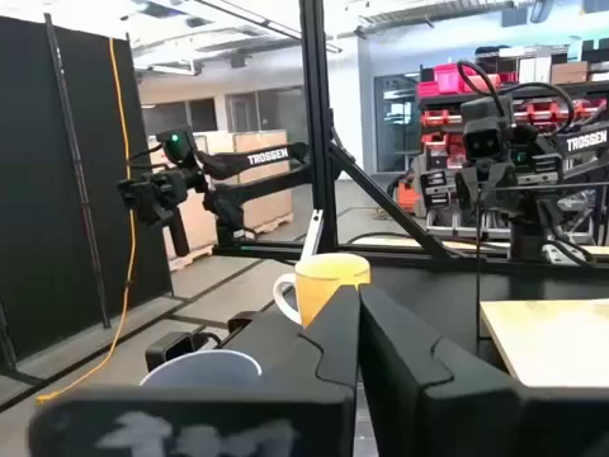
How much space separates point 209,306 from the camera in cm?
283.5

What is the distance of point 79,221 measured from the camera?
2.347m

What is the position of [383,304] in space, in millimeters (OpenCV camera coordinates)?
(17, 16, 89)

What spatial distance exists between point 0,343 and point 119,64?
1679 mm

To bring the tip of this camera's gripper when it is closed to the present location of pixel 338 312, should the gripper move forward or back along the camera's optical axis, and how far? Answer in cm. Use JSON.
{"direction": "back", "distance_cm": 2.4}

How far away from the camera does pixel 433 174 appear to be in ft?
1.978

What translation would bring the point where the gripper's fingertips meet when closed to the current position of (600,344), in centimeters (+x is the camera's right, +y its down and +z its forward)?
(26.1, 8.9, 26.2)

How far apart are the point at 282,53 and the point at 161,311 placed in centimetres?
349.1

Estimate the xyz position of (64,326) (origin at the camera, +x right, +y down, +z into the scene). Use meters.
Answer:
(-1.332, 0.545, 2.304)

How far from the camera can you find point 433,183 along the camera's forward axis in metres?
0.603

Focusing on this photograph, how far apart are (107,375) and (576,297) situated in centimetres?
217.1

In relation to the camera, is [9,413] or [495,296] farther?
[9,413]

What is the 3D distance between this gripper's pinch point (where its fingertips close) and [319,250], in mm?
702

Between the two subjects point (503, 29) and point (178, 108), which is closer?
point (503, 29)

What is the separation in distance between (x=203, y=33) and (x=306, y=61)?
471.3cm

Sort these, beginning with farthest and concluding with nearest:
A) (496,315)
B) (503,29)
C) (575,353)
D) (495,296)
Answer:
(503,29) > (495,296) > (496,315) > (575,353)

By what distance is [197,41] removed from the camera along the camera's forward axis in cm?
496.7

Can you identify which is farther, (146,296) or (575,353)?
(146,296)

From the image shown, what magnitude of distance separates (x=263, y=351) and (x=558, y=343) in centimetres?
31.8

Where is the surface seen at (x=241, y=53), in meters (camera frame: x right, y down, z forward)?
(-0.765, -2.137, 5.059)

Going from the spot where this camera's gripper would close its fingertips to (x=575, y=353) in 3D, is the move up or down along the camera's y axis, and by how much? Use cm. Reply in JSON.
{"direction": "down", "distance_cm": 9.4}

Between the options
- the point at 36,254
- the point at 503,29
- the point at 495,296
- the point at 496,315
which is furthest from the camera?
the point at 503,29

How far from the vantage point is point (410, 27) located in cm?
483.2

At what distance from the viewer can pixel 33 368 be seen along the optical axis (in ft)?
7.251

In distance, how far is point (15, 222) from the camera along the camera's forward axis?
6.747ft

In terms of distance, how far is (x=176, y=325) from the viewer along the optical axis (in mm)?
2586

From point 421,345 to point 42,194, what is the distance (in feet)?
8.249
